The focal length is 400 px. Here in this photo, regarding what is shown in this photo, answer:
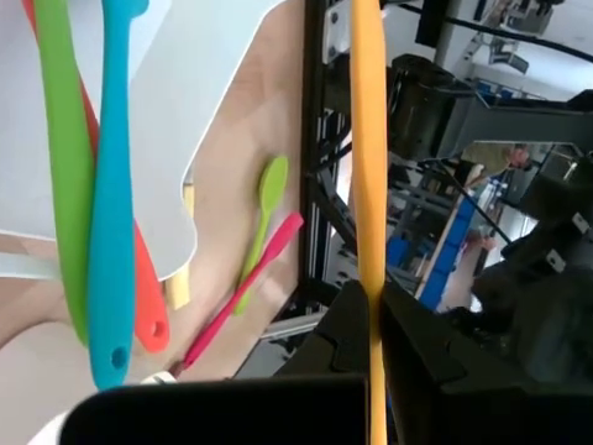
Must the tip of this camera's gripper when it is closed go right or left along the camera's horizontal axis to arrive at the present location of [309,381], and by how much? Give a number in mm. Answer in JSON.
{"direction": "left", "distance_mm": 20}

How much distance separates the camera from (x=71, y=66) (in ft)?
0.474

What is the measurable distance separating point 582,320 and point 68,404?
24.4cm

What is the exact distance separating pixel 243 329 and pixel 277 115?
292mm

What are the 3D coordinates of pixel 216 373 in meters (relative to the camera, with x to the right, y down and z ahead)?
(-0.100, 0.194, 0.520)

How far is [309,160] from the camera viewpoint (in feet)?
1.603

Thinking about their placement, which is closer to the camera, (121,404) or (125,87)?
(121,404)

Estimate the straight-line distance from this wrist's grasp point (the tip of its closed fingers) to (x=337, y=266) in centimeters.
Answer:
61.2

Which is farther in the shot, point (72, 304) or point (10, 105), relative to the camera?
point (10, 105)

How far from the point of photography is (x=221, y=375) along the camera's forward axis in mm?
536

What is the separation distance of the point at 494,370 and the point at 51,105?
5.93 inches

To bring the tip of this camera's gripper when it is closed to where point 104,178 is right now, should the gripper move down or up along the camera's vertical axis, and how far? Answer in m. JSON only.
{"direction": "up", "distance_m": 0.035}

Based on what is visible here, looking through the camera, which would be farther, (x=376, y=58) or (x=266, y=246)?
(x=266, y=246)

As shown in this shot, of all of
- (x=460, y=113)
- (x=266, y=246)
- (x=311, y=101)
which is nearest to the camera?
(x=460, y=113)

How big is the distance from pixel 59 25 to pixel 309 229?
0.463 meters

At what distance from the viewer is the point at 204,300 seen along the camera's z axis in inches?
16.35

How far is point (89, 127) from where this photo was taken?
149 millimetres

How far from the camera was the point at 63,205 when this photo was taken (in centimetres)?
13.9

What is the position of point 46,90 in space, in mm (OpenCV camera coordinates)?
(-82, -43, 140)

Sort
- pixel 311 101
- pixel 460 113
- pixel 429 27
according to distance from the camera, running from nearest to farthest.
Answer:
pixel 460 113, pixel 311 101, pixel 429 27

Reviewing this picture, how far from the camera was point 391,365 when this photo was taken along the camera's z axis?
86 millimetres

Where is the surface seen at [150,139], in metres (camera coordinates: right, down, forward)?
(-0.078, -0.045, 0.223)

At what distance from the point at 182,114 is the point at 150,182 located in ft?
0.132

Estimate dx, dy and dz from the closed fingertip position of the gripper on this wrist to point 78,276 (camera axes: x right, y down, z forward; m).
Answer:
(-0.091, -0.003, 0.028)

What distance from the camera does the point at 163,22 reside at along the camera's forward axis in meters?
0.231

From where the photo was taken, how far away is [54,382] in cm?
22.1
